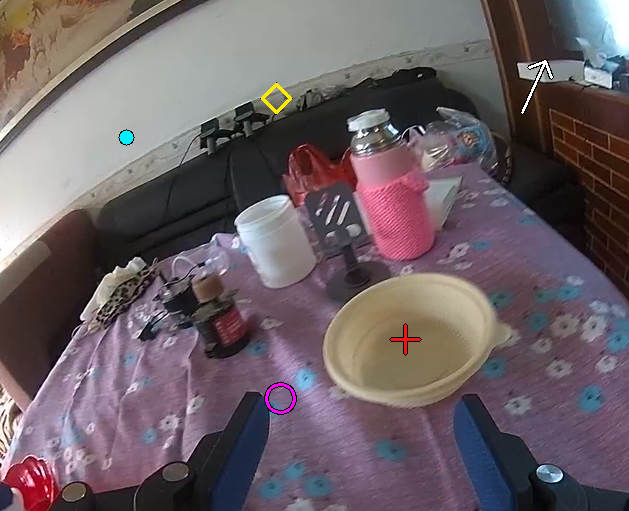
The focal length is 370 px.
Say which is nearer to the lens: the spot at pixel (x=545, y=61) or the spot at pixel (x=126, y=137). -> spot at pixel (x=545, y=61)
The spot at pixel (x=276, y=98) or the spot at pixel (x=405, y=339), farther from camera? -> spot at pixel (x=276, y=98)
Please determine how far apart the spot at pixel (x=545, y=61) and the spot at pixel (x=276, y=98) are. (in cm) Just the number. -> 116.4
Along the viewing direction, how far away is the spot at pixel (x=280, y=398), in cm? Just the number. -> 34.3
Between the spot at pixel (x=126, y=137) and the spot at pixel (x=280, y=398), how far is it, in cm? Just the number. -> 183.3
